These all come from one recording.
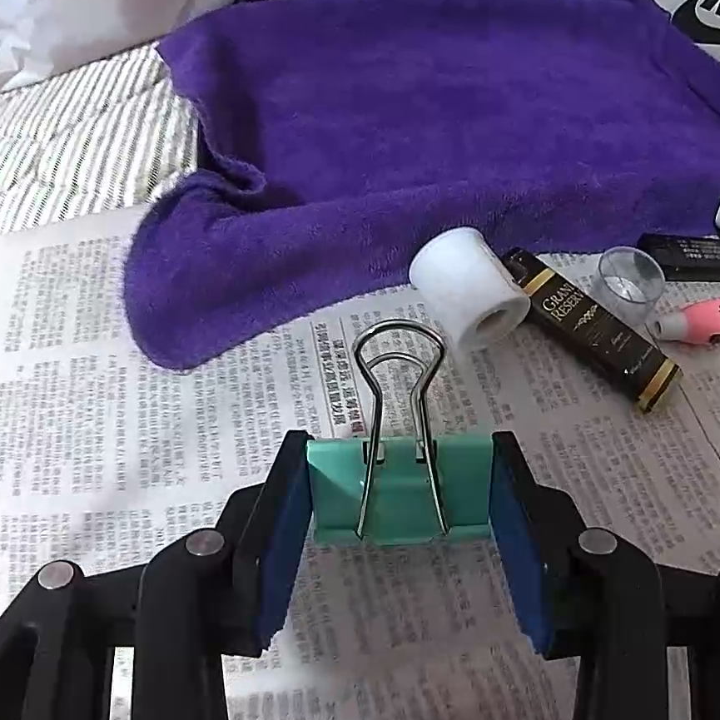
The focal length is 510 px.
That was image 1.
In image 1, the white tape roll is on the right.
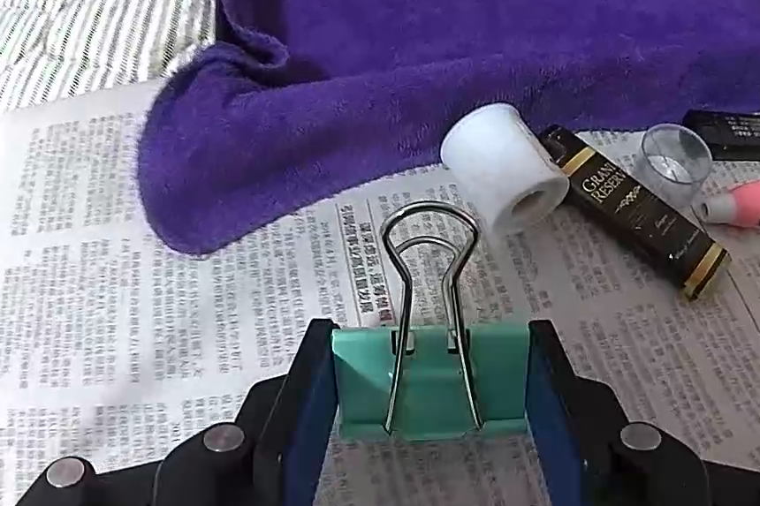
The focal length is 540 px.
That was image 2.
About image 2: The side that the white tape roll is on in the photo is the right.
